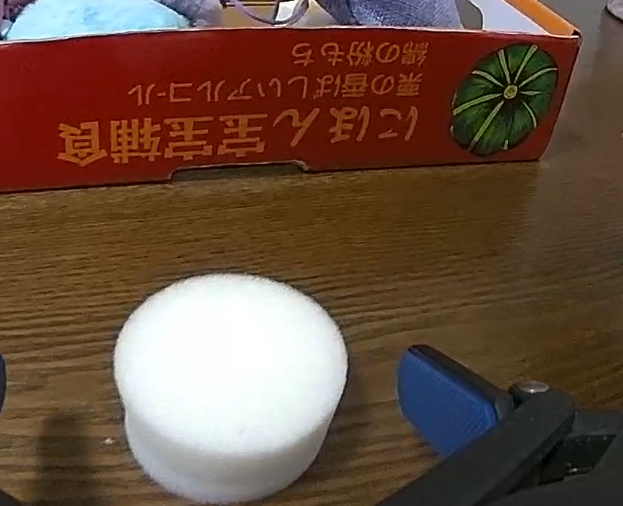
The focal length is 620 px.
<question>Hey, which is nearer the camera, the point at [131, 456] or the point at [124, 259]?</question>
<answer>The point at [131, 456].</answer>
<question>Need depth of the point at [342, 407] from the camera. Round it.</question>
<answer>Around 7 inches.</answer>
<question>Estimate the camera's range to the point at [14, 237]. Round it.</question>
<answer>Around 9 inches.</answer>
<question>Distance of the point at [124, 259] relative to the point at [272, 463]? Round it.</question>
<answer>Around 4 inches.</answer>
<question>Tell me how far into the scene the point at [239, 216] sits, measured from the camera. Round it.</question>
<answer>Around 10 inches.</answer>
